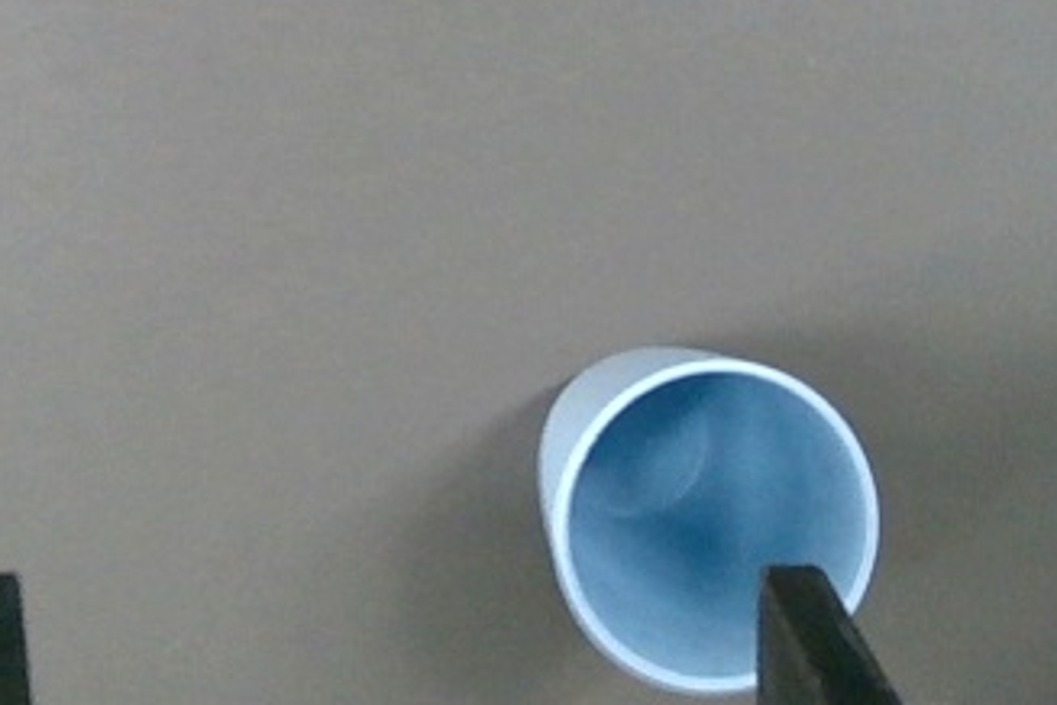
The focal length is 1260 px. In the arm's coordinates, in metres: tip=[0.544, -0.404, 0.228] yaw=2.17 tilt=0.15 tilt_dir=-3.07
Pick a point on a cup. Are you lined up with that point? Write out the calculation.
Cup: at (699, 470)
Spot straight below the gripper: (390, 403)
Offset right in the image ~ 0.099 m
Offset up in the image ~ -0.025 m
Image right, in the arm's axes = (cos(yaw), sin(yaw)) = (cos(2.17), sin(2.17)) = (-0.564, 0.826)
Image up, in the arm's axes = (-sin(yaw), cos(yaw)) = (-0.826, -0.564)
Move = offset right * image right + offset up * image up = 0.099 * (-0.564, 0.826) + (-0.025) * (-0.826, -0.564) = (-0.035, 0.096) m
Target = tip + move = (0.544, -0.404) + (-0.035, 0.096) = (0.509, -0.308) m
Length of the move = sqrt((-0.035)**2 + 0.096**2) = 0.102 m
Lined up (within 0.02 m)? 0.102 >= 0.02, so no
